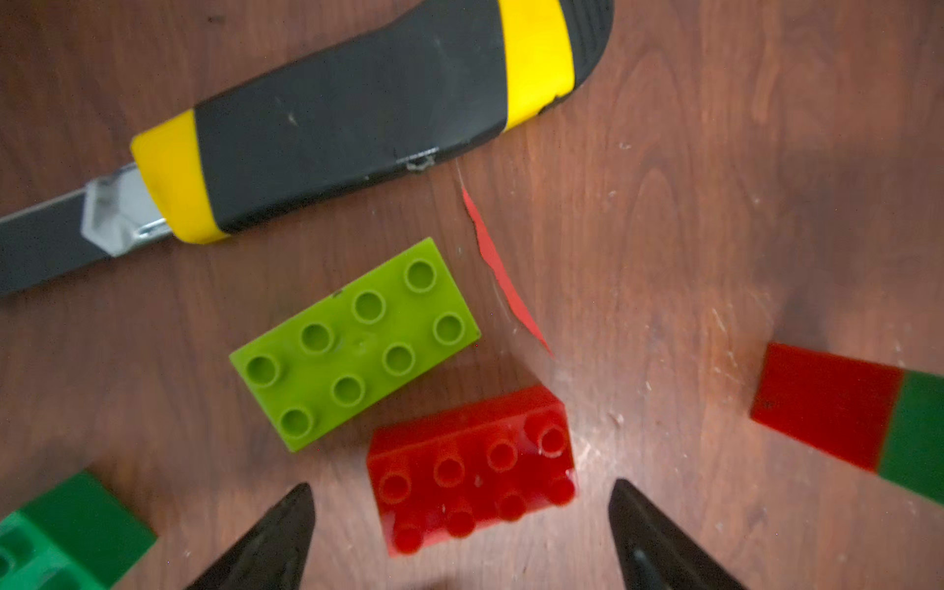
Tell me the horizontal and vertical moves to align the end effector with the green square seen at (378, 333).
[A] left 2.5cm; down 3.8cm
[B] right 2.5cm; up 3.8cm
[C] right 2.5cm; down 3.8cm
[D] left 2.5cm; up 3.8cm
D
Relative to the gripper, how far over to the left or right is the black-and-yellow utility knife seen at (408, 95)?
Left 1.6cm.
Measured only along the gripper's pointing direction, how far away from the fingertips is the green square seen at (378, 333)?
2.0cm.
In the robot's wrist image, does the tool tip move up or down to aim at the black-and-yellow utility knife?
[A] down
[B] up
B
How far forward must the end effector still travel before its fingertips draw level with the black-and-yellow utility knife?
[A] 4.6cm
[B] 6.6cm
A
